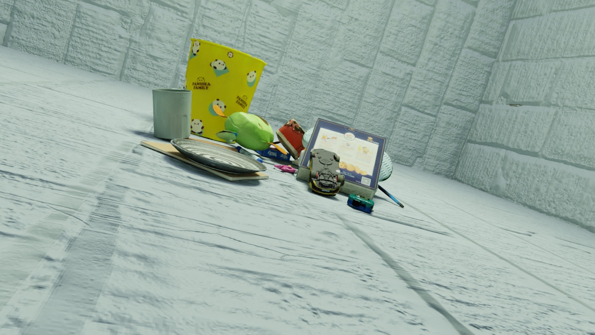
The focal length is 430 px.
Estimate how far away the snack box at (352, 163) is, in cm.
101.3
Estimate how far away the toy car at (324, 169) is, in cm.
91.0
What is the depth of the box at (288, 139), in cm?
121.2
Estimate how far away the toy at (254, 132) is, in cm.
110.0
